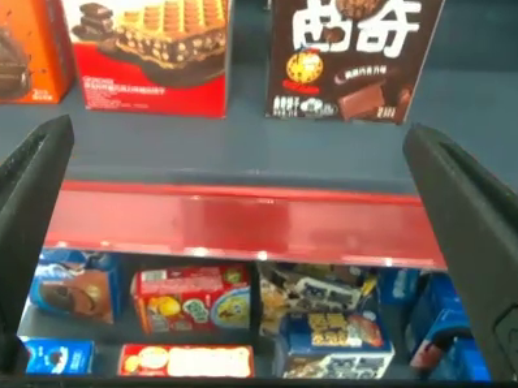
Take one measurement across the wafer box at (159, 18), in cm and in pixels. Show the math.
Actual size: about 8.9 cm
Opposite edges: (67, 18), (229, 18)
Size in pixels = 229 - 67 = 162 px
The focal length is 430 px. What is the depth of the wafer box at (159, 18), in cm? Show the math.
Distance from the camera = focal length * actual size / size in pixels = 430 * 8.9 / 162 = 23.6 cm
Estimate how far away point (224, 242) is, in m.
0.239
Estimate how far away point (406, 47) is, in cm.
23.5
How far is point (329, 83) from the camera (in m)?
0.253
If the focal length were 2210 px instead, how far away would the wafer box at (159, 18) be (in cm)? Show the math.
Distance from the camera = focal length * actual size / size in pixels = 2210 * 8.9 / 162 = 121.4 cm
